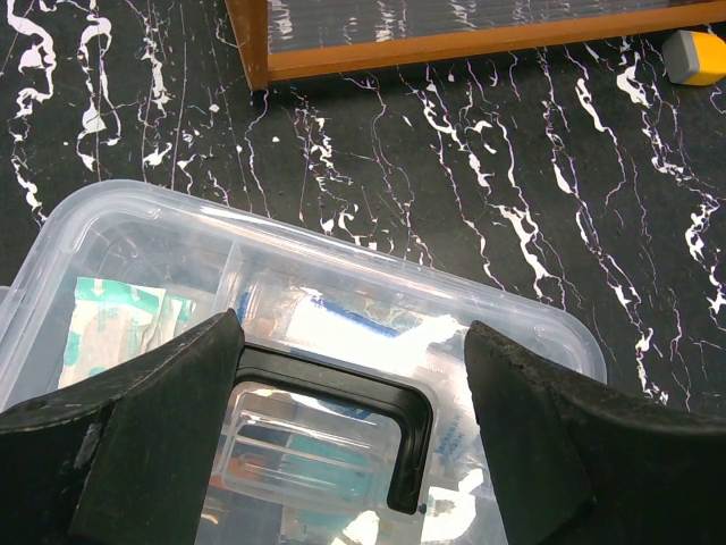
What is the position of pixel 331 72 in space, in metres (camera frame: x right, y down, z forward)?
(-0.017, -0.145, 0.316)

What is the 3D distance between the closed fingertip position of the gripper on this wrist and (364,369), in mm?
18

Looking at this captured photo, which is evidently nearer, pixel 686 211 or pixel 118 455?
pixel 118 455

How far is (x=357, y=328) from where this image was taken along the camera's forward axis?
164 mm

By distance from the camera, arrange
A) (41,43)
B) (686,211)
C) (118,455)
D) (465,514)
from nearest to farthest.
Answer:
1. (118,455)
2. (465,514)
3. (41,43)
4. (686,211)

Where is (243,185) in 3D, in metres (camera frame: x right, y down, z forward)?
(-0.076, -0.061, 0.304)

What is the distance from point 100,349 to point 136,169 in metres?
0.176

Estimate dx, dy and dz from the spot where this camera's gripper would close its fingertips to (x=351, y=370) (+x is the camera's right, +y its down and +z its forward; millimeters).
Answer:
(0, 15, 8)

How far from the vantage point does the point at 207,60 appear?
1.058 feet

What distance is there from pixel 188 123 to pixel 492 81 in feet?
0.796

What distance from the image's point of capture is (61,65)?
0.990 ft

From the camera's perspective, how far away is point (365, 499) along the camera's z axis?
0.152 meters

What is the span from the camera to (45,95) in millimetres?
295

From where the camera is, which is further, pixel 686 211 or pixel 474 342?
pixel 686 211

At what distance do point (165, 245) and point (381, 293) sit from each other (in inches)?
3.28

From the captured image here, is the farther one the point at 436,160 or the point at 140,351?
the point at 436,160

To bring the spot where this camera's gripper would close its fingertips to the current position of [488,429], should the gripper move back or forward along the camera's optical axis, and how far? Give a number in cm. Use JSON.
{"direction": "back", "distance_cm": 2.8}

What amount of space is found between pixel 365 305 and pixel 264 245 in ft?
0.144

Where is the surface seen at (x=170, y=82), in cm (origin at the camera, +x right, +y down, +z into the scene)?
(-13.1, -13.7, 31.3)

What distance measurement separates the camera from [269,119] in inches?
12.60

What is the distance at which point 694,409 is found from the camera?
327 mm

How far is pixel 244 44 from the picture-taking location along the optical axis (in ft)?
0.939

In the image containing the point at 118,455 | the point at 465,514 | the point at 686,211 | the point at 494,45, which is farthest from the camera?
the point at 686,211

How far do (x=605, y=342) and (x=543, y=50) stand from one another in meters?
0.252

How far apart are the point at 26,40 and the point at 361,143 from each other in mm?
240

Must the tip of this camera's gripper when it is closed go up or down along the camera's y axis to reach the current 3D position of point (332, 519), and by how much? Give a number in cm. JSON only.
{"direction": "down", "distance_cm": 6.4}

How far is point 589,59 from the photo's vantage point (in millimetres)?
390
